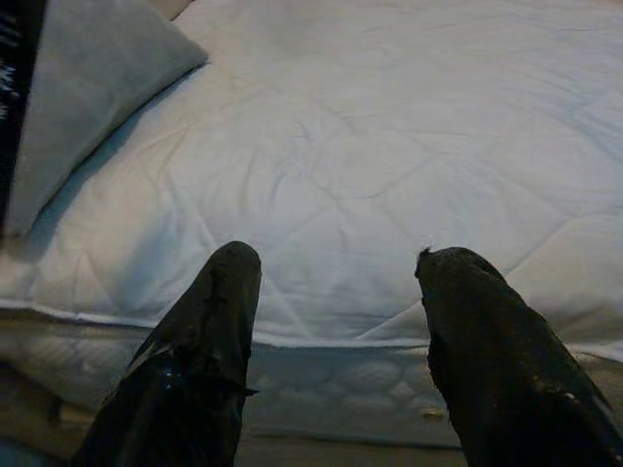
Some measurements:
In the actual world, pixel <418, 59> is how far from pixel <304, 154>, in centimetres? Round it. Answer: About 23 centimetres.
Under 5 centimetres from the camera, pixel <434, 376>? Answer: no
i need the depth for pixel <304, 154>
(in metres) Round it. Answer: About 0.39 metres from the camera.
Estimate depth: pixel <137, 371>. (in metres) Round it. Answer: Close to 0.06 metres.
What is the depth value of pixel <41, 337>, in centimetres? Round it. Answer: Maybe 40 centimetres.
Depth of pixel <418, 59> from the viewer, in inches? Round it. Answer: Its depth is about 20 inches.
